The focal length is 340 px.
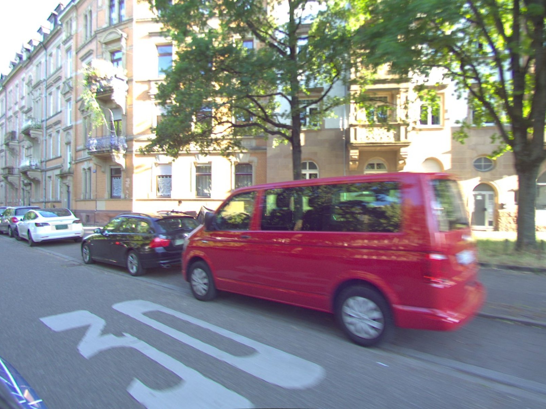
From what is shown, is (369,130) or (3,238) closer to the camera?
(369,130)

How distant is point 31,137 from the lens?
33.1 meters

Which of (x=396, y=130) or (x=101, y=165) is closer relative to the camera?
(x=396, y=130)

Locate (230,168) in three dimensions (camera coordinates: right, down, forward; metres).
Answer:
(-2.54, -2.08, 20.50)

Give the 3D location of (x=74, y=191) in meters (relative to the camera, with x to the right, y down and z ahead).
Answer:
(-14.87, -0.97, 25.75)

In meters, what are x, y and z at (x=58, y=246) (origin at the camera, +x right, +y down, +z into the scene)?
(-8.66, 1.64, 13.92)

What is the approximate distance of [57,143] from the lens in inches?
1161

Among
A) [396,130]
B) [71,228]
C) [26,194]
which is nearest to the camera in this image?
[71,228]

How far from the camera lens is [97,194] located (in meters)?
22.8

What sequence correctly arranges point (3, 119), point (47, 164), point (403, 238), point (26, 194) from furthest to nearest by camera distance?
point (3, 119) → point (26, 194) → point (47, 164) → point (403, 238)

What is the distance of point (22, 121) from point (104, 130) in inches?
878

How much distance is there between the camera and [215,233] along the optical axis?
5456 mm

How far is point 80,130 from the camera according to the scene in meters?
25.4

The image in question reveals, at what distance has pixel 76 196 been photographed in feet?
84.1

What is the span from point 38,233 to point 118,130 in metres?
10.9

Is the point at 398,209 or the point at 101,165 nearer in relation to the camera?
the point at 398,209

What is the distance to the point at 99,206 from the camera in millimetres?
22666

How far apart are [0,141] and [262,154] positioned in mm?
42981

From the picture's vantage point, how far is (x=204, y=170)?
21.3 metres

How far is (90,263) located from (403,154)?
1516cm

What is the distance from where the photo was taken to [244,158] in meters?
20.3

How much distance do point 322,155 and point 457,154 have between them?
733 cm

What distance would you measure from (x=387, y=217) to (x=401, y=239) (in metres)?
0.28
